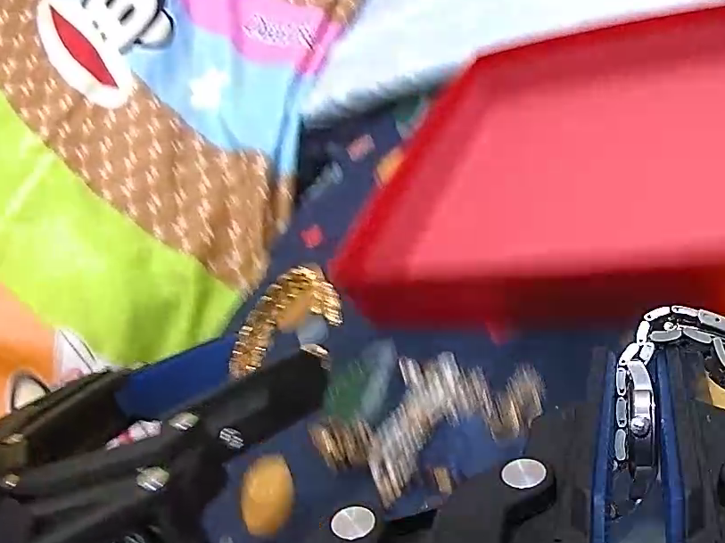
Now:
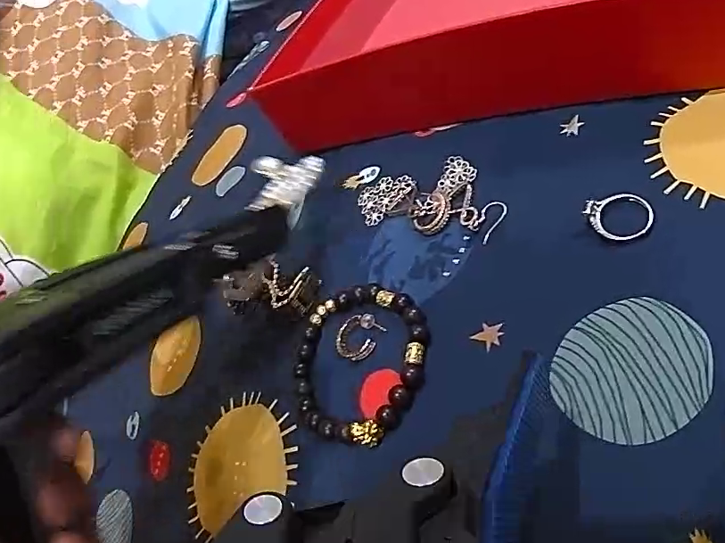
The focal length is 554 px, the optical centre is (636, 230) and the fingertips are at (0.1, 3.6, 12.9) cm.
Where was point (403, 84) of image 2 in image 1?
[472, 287]
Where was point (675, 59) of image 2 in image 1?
[723, 294]
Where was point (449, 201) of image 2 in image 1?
[520, 411]
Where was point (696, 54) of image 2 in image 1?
out of view
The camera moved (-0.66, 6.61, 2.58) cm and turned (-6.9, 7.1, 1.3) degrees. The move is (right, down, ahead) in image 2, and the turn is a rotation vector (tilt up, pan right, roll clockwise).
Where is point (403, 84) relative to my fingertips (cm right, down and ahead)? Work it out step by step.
Same point in image 1: (472, 287)
Lens distortion: too large to triangulate
Depth by eye ≈ 22.2 cm
Right of the camera ≈ -10.2 cm
Down from the camera ≈ -6.4 cm
From the fingertips = (right, down, depth) − fingertips = (-10.2, -6.4, 22.2) − (0.1, 3.6, 12.9) = (-10.3, -10.0, 9.3) cm
Between the fingers? no
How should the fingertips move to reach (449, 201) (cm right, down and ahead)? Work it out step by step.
Same point in image 1: (520, 411)
Lens distortion: too large to triangulate
Depth by eye ≈ 21.7 cm
Right of the camera ≈ -7.6 cm
Down from the camera ≈ -1.2 cm
From the fingertips = (right, down, depth) − fingertips = (-7.6, -1.2, 21.7) − (0.1, 3.6, 12.9) = (-7.7, -4.8, 8.8) cm
Between the fingers? no
